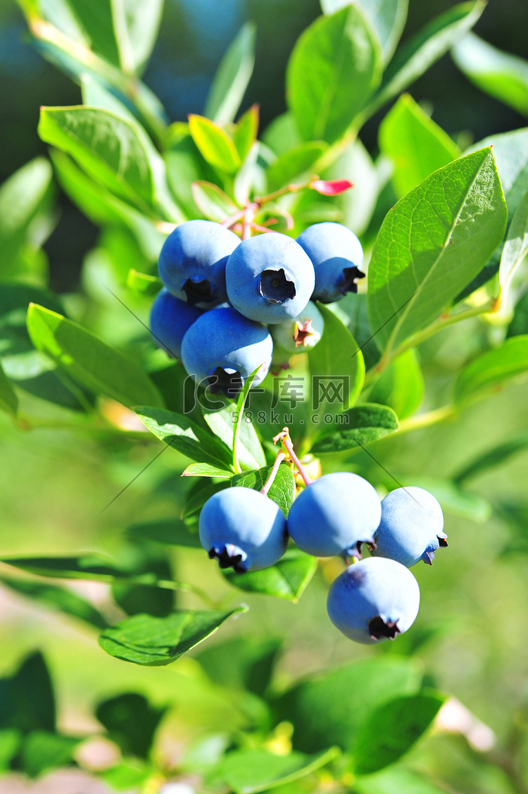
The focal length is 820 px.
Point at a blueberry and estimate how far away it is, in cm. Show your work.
Location: (335, 515)
Opposite edges: (293, 538), (376, 493)
Size in the image = √((376 − 293)² + (538 − 493)²) = 94 px
Physical size ≈ 1.5 cm
Distance = focal length × physical size / size in the image = 820 × 1.5 / 94 = 13.1 cm
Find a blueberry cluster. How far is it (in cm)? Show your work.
Location: (340, 533)
Opposite edges: (202, 510), (430, 562)
Size in the image = √((430 − 202)² + (562 − 510)²) = 234 px
Physical size ≈ 3.7 cm
Distance = focal length × physical size / size in the image = 820 × 3.7 / 234 = 13.0 cm
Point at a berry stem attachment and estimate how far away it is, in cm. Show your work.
Location: (291, 454)
Opposite edges: (280, 431), (309, 485)
Size in the image = √((309 − 280)² + (485 − 431)²) = 61 px
Physical size ≈ 1.0 cm
Distance = focal length × physical size / size in the image = 820 × 1.0 / 61 = 13.4 cm
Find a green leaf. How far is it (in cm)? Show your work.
Location: (434, 246)
Opposite edges: (374, 338), (492, 154)
Size in the image = √((492 − 374)² + (338 − 154)²) = 219 px
Physical size ≈ 4.0 cm
Distance = focal length × physical size / size in the image = 820 × 4.0 / 219 = 15.0 cm
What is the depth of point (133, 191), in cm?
19.4
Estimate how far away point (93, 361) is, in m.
0.176
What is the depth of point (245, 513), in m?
0.126
